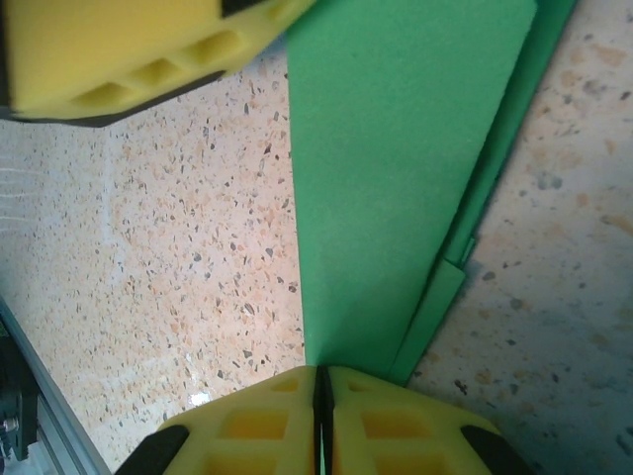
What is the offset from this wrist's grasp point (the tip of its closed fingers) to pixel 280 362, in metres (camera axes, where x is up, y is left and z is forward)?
(0.001, 0.012, 0.016)

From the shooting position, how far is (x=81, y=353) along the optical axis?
21.8 cm

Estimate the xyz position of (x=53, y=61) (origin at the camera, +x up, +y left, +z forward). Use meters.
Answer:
(0.030, 0.045, 0.065)

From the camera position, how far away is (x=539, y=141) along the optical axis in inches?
2.51

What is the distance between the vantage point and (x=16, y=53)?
65 mm

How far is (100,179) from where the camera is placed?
0.605ft

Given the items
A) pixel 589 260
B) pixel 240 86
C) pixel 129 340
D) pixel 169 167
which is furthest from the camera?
pixel 129 340

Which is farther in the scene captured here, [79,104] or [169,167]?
[169,167]

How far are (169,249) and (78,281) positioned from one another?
105 mm

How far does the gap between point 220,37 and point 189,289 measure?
90 millimetres

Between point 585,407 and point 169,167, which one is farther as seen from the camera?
point 169,167

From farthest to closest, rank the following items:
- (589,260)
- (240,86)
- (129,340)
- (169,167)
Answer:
(129,340), (169,167), (240,86), (589,260)

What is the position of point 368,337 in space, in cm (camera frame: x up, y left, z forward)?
(-2.1, -1.1, 8.6)

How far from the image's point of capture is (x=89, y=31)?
0.207ft

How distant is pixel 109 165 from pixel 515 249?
0.174 meters

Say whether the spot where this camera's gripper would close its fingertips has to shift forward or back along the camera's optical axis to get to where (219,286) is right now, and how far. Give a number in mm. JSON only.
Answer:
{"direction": "forward", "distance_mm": 33}

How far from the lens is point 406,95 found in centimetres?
7.2

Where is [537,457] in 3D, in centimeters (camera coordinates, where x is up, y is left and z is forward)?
(-3.8, -3.8, 6.7)

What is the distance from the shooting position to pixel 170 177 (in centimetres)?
14.1

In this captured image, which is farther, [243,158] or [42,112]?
[243,158]

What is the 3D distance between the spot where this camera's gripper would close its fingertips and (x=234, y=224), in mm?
54

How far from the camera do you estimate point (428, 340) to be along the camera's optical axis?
0.078 metres

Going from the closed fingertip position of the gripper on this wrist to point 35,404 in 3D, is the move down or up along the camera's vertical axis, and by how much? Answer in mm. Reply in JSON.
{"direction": "down", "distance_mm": 87}

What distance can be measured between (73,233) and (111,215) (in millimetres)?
53

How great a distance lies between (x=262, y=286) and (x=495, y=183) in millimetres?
68

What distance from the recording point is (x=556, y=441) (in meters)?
0.065

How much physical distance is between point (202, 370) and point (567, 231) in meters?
0.119
